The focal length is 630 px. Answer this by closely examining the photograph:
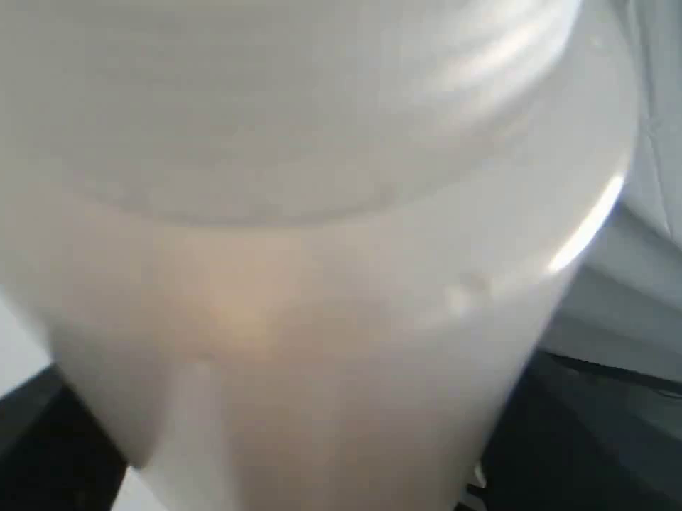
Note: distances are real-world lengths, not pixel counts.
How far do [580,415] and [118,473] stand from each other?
7.5 centimetres

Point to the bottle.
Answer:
(271, 284)

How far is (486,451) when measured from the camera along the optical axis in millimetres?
114

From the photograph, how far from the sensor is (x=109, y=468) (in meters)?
0.103

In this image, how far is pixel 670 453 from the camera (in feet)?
0.256

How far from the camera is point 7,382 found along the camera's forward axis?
261 mm

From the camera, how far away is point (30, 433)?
7.6 centimetres

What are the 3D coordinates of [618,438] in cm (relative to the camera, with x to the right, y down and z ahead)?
(3.4, 2.2, 8.1)

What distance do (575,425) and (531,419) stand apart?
1.3cm

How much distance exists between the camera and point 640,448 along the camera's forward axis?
0.079 metres

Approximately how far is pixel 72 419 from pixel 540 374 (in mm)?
69

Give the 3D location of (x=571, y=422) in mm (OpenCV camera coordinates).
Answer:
(30, 22, 86)

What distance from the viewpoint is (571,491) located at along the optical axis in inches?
3.37

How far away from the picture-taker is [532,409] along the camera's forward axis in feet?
0.320
